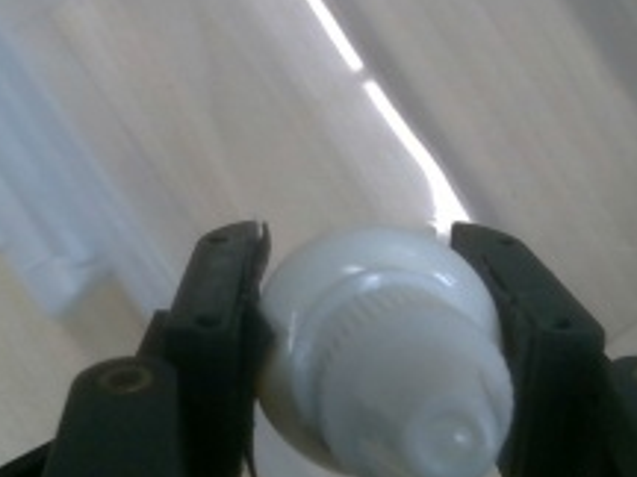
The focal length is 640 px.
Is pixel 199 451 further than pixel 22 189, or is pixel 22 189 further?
pixel 22 189

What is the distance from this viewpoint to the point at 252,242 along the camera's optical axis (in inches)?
4.03

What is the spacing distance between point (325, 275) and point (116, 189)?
158 millimetres

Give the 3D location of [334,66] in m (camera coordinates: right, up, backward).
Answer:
(0.006, 0.061, -0.228)

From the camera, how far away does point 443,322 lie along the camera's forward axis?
0.239 feet

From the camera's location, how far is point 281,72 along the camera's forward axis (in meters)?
0.227

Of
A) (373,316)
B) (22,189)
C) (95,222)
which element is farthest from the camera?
(95,222)

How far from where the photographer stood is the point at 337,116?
0.229 metres

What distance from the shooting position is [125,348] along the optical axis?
228 millimetres

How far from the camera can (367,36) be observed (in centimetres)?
22.8

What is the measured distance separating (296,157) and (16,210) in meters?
0.098

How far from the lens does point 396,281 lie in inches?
3.18

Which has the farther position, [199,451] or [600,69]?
[600,69]

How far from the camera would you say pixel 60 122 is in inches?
8.71

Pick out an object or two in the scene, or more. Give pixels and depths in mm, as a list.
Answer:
- ribbed cap (384,366): 70 mm

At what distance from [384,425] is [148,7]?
0.196 meters

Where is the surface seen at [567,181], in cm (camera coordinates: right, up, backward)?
(9.1, 2.1, -23.7)

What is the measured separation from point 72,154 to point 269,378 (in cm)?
16.8
